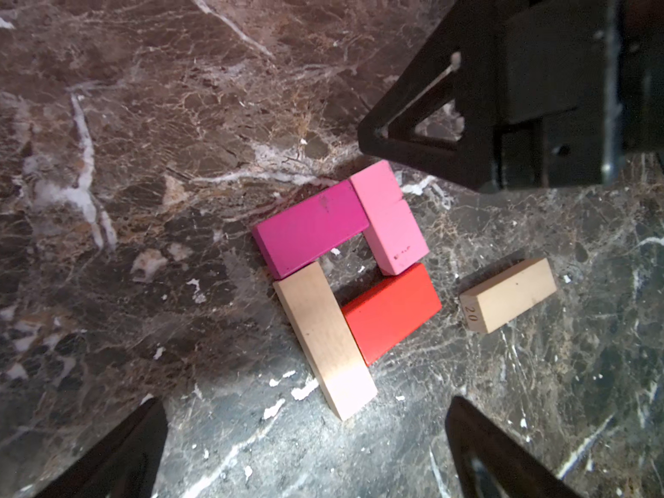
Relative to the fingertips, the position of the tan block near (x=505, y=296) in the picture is higher.
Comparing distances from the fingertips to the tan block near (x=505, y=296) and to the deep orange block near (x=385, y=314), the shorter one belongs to the deep orange block.
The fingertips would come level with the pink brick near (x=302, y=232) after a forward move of 0.078 m.
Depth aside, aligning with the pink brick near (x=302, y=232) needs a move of 0.000 m left and 0.026 m up.
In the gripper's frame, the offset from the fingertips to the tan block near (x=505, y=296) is 0.136 m right, 0.026 m down and 0.097 m forward.
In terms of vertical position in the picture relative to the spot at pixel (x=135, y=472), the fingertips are further up.
